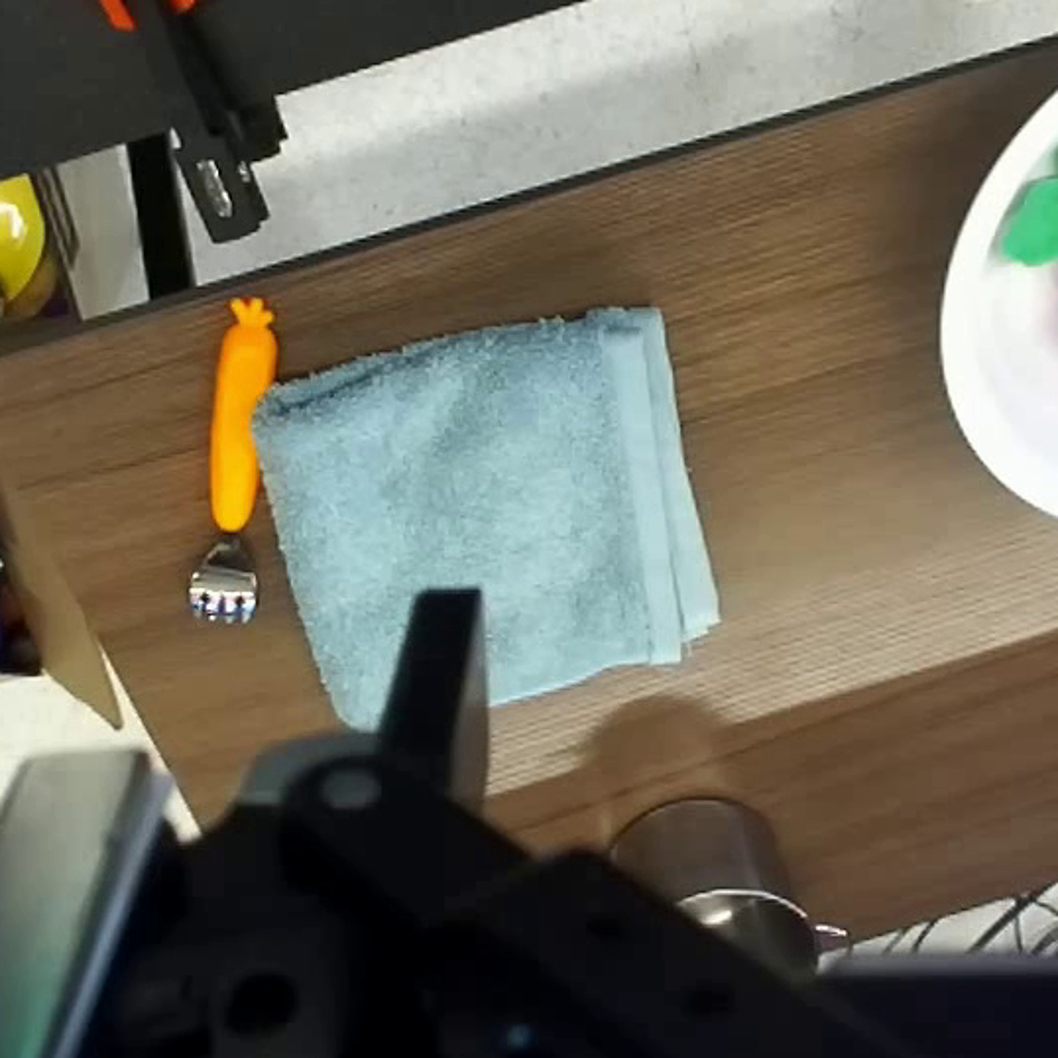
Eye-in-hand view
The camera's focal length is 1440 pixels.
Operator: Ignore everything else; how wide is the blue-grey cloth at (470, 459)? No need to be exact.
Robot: 16 centimeters
